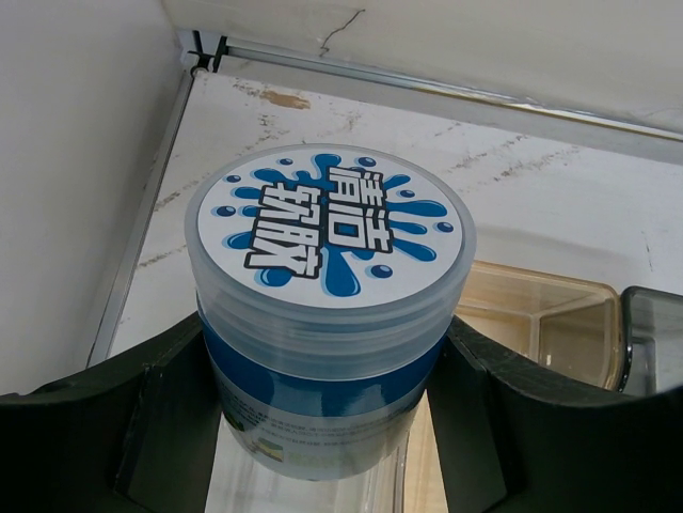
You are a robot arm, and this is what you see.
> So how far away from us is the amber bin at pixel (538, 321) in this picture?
About 23.2 cm.
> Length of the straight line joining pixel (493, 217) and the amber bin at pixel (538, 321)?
Around 6.5 cm, point to point.
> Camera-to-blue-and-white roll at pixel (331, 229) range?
Looks like 8.8 cm.
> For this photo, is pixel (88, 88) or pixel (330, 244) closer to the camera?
The closer one is pixel (330, 244).
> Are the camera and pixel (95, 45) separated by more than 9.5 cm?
Yep.
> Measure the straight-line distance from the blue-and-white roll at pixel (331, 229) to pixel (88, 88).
Roughly 19.9 cm in a straight line.
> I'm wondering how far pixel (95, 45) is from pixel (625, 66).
Just about 29.7 cm.
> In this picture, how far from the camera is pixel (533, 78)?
The camera is 26.7 cm from pixel (533, 78).
